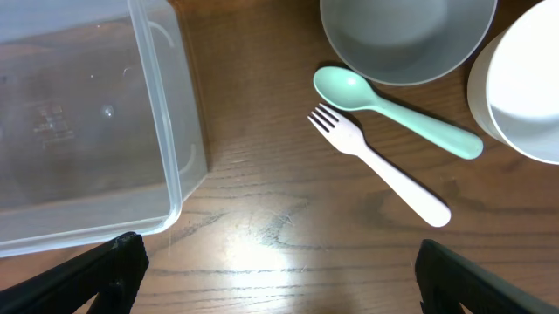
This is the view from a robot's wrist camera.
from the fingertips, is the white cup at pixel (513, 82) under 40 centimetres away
Yep.

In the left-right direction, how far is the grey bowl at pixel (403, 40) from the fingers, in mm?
107 millimetres to the right.

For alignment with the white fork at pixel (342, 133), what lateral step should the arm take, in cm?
5.7 centimetres to the right.

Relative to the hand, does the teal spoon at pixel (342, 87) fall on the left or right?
Right.

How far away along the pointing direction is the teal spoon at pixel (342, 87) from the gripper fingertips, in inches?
6.9 inches.

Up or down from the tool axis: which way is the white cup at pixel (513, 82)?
Up.

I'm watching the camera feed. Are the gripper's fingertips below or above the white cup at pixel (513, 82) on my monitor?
Below.

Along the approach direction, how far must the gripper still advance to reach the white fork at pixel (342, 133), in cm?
16.5 centimetres.

